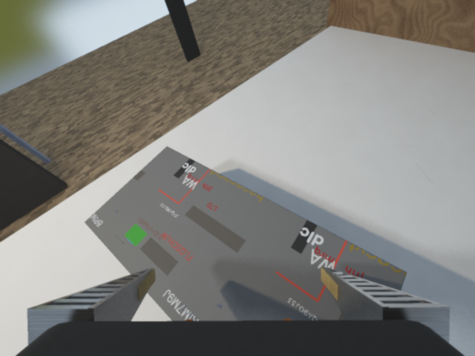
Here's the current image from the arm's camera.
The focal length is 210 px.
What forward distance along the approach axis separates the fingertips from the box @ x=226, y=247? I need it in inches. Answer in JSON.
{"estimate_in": 1.5}
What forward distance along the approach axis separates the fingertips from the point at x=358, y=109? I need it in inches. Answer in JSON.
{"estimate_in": 8.3}
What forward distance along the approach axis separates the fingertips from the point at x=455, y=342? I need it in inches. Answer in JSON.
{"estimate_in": 1.4}
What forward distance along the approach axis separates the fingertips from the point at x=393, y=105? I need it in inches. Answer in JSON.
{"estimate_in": 7.9}
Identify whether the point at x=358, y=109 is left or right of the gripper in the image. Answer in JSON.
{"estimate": "right"}
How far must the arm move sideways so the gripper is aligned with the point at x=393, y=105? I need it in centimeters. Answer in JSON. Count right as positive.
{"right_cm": 24.4}
